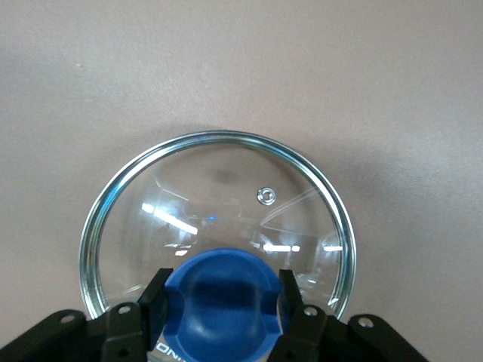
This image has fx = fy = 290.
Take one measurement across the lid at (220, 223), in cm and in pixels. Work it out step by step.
Actual size ≈ 15.0 cm
Edge pixels: (85, 223), (350, 224)
Size in pixels = √((350 − 85)² + (224 − 223)²) = 265 px
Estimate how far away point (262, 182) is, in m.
0.19
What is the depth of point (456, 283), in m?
0.22
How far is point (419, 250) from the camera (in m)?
0.21
